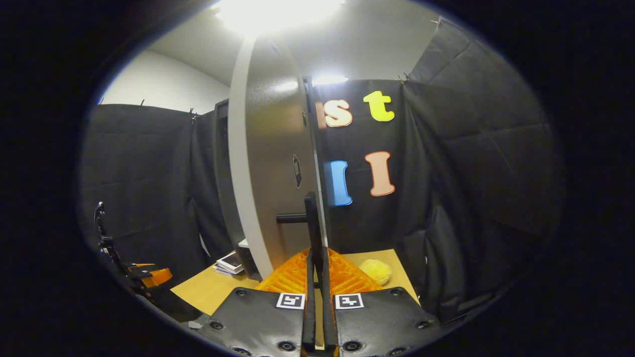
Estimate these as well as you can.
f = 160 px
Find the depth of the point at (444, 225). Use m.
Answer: It's about 0.707 m away.
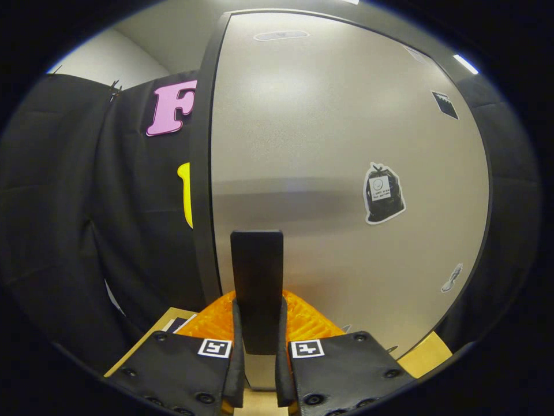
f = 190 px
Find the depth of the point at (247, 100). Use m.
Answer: It's about 0.128 m away.
